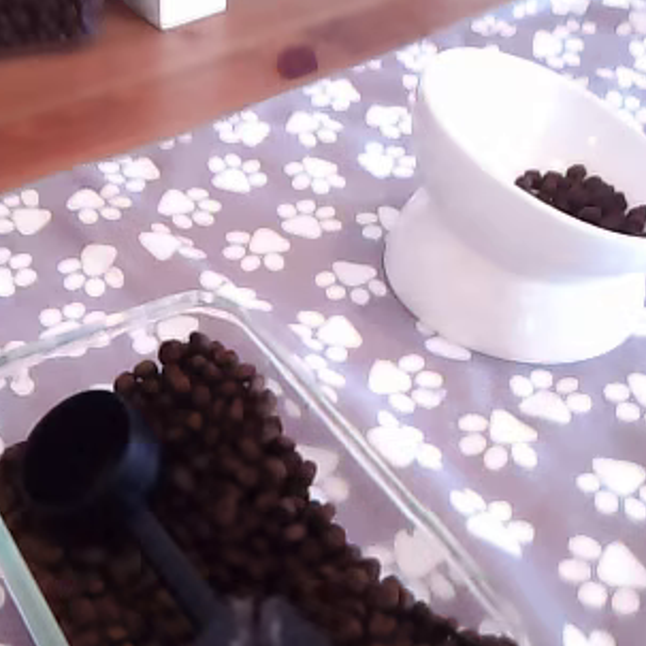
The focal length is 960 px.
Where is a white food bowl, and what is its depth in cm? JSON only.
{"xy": [523, 282], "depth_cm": 44.0}
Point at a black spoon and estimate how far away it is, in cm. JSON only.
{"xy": [69, 485], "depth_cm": 34.7}
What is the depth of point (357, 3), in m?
0.803
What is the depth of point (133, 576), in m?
0.332
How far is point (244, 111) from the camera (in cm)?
65.1
